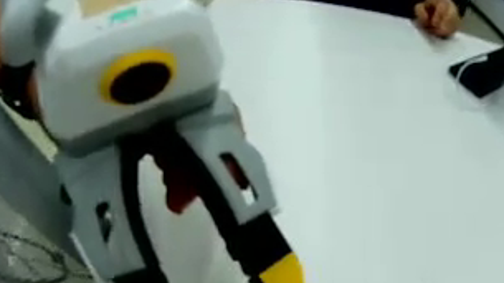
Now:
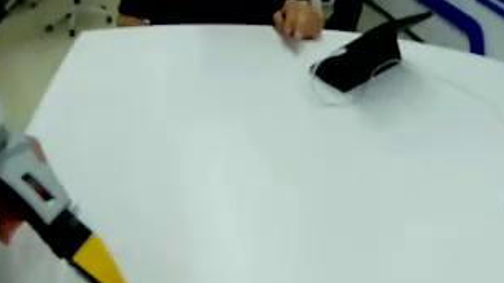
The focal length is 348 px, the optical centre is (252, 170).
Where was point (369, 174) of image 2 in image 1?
out of view
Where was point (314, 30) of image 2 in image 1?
[451, 30]
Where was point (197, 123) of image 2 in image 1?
[353, 106]
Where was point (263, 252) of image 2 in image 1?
[421, 244]
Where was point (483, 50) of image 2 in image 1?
out of view
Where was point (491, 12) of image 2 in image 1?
out of view
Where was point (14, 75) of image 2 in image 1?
hidden
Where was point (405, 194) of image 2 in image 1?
out of view
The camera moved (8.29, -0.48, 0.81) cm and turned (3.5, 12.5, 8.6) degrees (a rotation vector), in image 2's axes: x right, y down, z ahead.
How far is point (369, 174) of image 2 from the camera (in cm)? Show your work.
In image 1: out of view, so can't triangulate
Depth: about 36.3 cm
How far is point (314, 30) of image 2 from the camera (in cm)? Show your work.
In image 1: (451, 30)
Lens distortion: too large to triangulate
Depth: about 60.1 cm
